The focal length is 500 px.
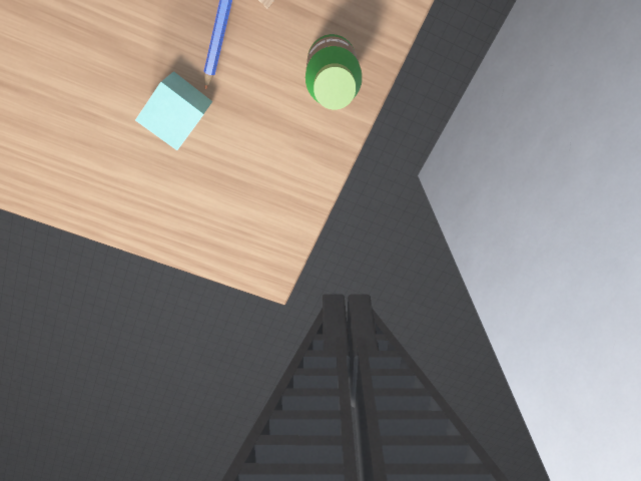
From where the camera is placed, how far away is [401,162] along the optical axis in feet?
4.154

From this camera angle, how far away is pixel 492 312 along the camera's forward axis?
2.491ft

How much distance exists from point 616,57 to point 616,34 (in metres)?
0.044

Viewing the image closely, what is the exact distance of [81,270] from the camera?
4.677ft

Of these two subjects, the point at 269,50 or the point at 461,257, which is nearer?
the point at 269,50

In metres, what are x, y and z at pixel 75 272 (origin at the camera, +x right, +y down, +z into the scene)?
(-0.695, 0.089, 1.429)

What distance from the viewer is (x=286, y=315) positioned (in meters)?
1.506

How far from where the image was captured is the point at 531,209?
0.756 m

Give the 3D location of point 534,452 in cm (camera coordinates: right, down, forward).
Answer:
(77.2, 76.4, 181.8)

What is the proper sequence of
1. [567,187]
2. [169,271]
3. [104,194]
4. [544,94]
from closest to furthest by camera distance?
[104,194] < [567,187] < [544,94] < [169,271]

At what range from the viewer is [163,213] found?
0.531 meters

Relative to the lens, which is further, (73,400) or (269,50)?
(73,400)

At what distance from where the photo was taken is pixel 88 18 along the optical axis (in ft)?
1.432

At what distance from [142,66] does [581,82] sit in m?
0.627

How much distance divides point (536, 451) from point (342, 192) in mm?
1249

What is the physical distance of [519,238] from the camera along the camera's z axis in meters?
0.759

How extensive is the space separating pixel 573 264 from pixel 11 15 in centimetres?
65.4
